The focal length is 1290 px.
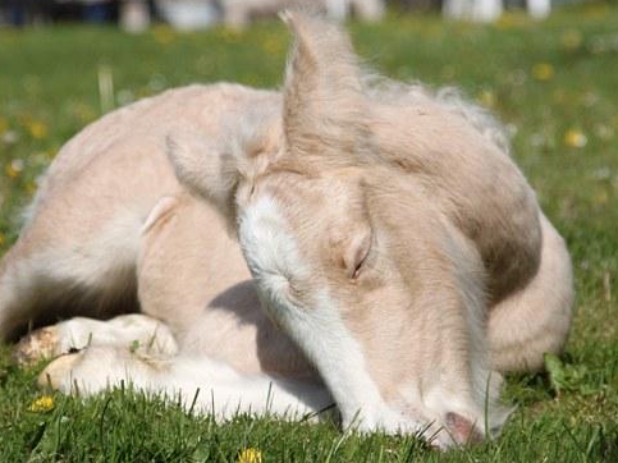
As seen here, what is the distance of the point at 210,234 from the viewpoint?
462 centimetres

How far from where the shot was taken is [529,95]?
10639mm

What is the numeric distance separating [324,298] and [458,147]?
0.84m

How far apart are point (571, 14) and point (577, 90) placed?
31.5 feet

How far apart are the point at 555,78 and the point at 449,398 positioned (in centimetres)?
846

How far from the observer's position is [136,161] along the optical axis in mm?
4991

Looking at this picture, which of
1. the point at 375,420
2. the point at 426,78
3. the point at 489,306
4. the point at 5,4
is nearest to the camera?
the point at 375,420

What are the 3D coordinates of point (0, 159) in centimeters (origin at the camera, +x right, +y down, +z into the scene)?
(-200, -47, 830)

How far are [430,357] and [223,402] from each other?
720 millimetres

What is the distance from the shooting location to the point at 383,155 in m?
3.85

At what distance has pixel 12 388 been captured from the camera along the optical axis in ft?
13.3

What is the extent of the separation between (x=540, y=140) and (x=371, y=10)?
18807 mm

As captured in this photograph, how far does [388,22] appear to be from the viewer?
18992mm

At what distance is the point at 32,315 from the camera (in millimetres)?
5086

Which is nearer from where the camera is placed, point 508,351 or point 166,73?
point 508,351

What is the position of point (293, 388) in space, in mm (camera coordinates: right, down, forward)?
(-47, 483, 3959)

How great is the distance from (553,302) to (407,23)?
14592 mm

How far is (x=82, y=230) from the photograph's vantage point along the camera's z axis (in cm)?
489

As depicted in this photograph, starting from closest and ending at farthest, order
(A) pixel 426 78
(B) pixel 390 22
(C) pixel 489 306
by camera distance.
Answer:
(C) pixel 489 306 < (A) pixel 426 78 < (B) pixel 390 22

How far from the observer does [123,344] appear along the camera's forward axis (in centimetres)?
470

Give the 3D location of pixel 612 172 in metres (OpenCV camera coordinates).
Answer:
(1.79, -0.35, 7.67)

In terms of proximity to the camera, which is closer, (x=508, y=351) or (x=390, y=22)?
(x=508, y=351)

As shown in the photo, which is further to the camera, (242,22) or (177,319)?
(242,22)
